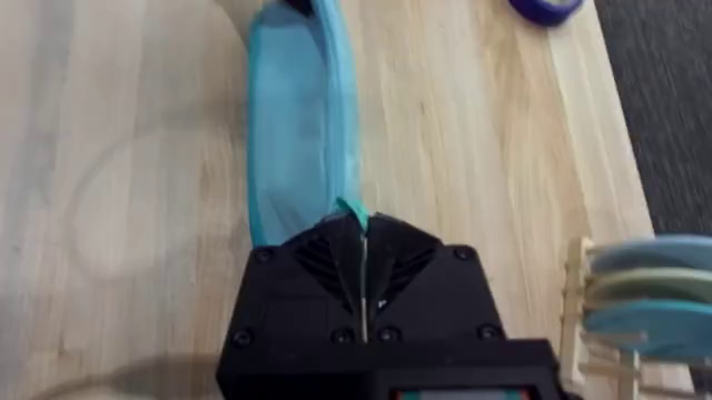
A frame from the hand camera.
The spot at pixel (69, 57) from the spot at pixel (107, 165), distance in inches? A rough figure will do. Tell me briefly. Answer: That's roughly 3 in.
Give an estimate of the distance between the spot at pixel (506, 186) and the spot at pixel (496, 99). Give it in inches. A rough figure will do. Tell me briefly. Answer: They're about 4 in apart.
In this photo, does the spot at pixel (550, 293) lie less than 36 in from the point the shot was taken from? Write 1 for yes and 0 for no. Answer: 1
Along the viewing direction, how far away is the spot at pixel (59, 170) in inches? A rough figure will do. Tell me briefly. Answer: Its depth is about 11 in.
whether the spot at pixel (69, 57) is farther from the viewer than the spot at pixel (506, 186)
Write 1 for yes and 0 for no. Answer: 0
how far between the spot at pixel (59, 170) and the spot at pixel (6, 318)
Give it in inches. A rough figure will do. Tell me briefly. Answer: About 4 in apart.
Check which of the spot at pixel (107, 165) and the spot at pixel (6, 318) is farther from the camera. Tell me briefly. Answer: My answer is the spot at pixel (107, 165).
